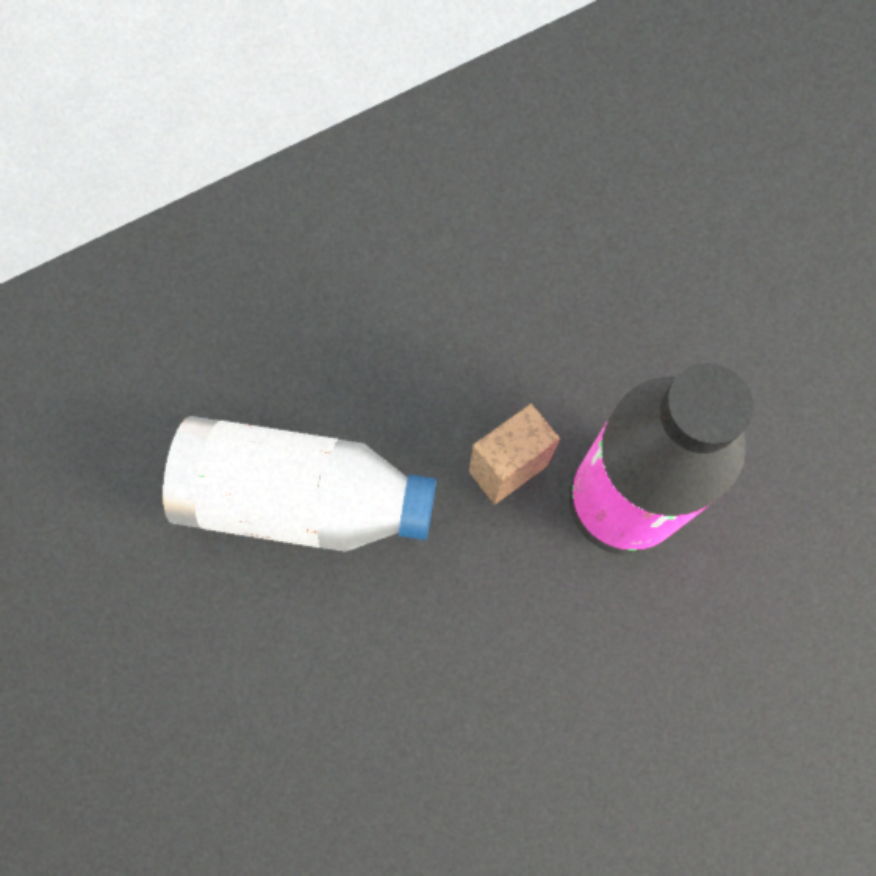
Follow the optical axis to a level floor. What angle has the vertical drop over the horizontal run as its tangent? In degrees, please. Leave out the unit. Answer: 73
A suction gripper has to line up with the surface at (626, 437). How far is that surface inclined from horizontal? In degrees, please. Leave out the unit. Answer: 65
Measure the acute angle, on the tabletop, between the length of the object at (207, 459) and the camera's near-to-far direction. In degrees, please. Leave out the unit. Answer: 83
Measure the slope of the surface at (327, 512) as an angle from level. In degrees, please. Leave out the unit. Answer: 32
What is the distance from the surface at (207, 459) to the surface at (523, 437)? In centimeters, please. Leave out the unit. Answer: 14.5
